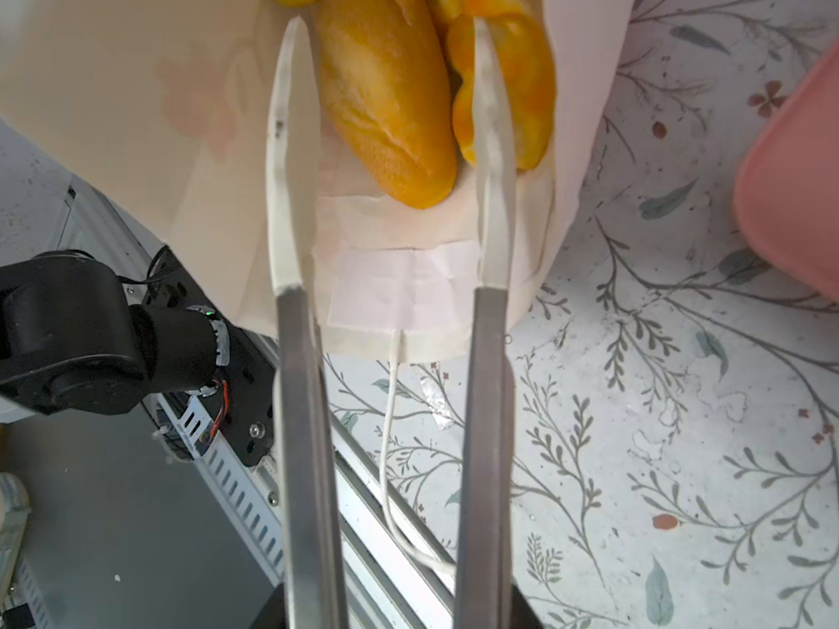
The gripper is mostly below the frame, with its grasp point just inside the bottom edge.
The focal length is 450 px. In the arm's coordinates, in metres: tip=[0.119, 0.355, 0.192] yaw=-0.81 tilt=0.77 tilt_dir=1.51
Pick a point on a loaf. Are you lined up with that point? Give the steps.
Loaf: pixel (388, 111)
Spot straight below the gripper: (570, 475)
Offset right in the image: about -0.037 m
Offset up in the image: about 0.141 m
Image right, in the arm's axes = (cos(yaw), sin(yaw)) = (cos(-0.81), sin(-0.81)) = (0.689, -0.724)
Image up, in the arm's axes = (-sin(yaw), cos(yaw)) = (0.724, 0.689)
Move = offset right * image right + offset up * image up = -0.037 * (0.689, -0.724) + 0.141 * (0.724, 0.689) = (0.077, 0.124) m
New position = tip + move = (0.119, 0.355) + (0.077, 0.124) = (0.196, 0.479) m
Length of the move = sqrt(0.077^2 + 0.124^2) = 0.146 m
Lined up (within 0.02 m)? 0.146 >= 0.02, so no
